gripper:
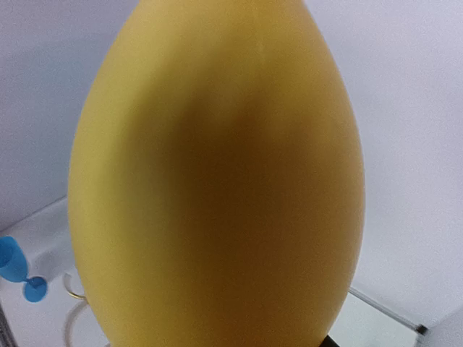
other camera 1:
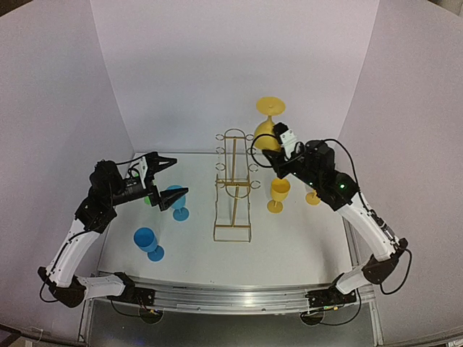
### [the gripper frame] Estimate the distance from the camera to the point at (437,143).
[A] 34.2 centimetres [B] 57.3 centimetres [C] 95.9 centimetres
[A]

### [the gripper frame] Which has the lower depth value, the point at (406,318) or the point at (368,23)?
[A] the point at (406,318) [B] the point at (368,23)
[B]

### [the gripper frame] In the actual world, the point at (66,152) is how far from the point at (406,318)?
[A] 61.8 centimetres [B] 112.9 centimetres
[B]

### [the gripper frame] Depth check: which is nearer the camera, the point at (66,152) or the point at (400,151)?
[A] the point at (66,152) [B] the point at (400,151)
[B]

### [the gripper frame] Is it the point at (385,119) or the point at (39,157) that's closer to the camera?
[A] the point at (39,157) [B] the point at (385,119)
[B]

